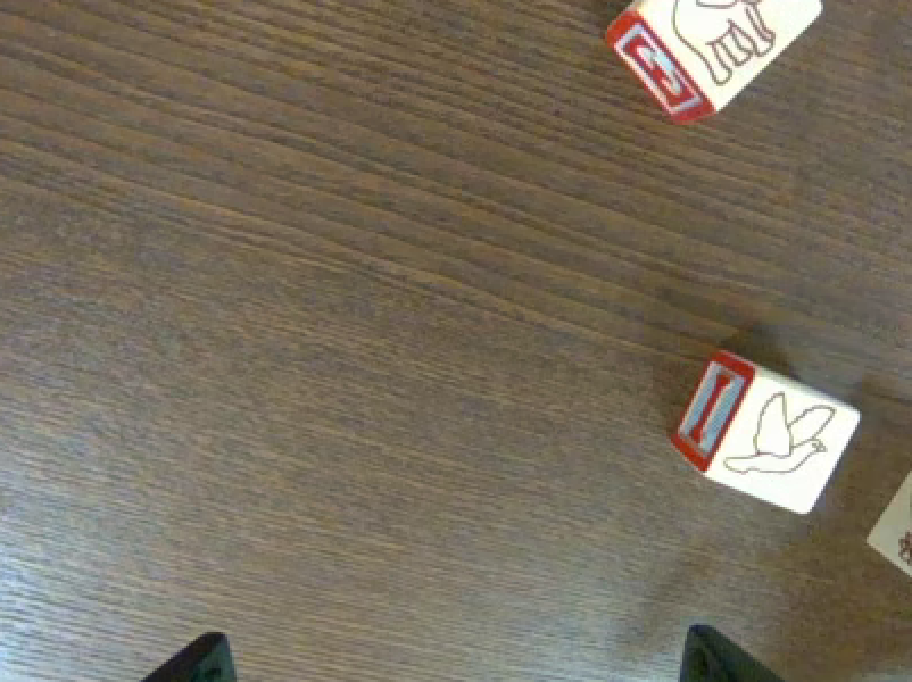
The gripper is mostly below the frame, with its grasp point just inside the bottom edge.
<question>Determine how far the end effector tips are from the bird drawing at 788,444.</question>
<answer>12.3 cm</answer>
